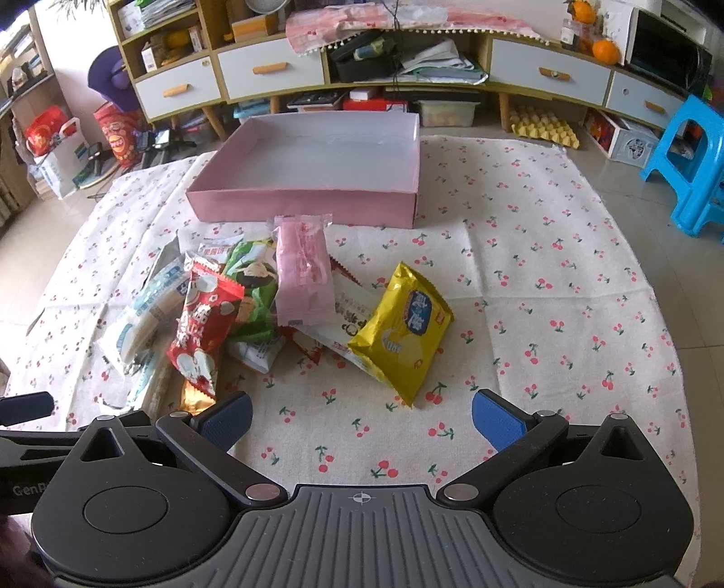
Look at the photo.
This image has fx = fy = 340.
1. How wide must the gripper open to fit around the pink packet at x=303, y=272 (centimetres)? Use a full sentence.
To fit around the pink packet at x=303, y=272, the fingers should spread 3.7 centimetres.
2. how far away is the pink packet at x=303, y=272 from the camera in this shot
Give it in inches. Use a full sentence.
The pink packet at x=303, y=272 has a depth from the camera of 8.9 inches.
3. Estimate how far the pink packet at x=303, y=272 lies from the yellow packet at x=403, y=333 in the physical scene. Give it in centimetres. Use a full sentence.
The real-world distance between the yellow packet at x=403, y=333 and the pink packet at x=303, y=272 is approximately 7.9 centimetres.
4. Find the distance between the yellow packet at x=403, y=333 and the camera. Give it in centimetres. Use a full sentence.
The distance from the camera to the yellow packet at x=403, y=333 is 22.6 centimetres.
